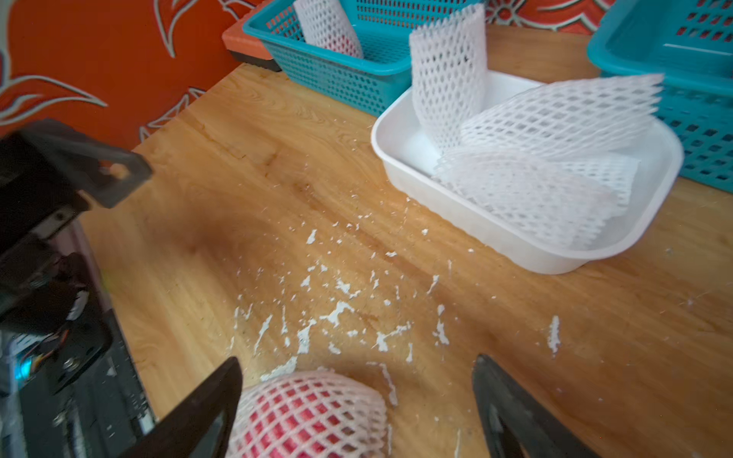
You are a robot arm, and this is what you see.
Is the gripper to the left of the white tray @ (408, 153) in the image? yes
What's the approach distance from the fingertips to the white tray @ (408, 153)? 0.288 m
